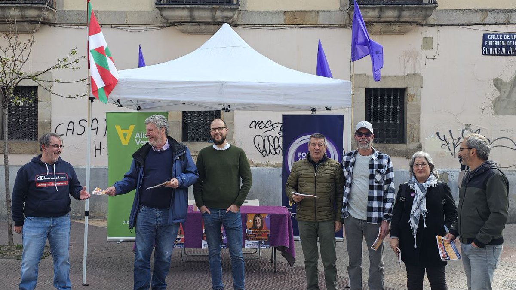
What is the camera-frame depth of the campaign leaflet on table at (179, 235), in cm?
572.7
